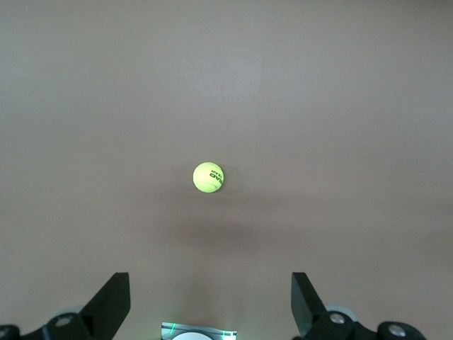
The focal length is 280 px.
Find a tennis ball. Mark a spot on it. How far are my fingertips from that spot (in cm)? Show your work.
Where the fingertips would meet: pixel (211, 276), depth ≈ 16.4 cm
Tennis ball: pixel (208, 173), depth ≈ 56.8 cm
Ahead = object depth - fingertip depth = 56.8 - 16.4 = 40.4 cm
Right of the fingertips ≈ -3.1 cm
Down from the fingertips ≈ -6.1 cm
Total distance = √(ahead² + right² + down²) = √(40.4² + (-3.1)² + (-6.1)²) = 41.0 cm
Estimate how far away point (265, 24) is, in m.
0.564
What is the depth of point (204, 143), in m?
0.614
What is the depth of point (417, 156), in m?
0.595
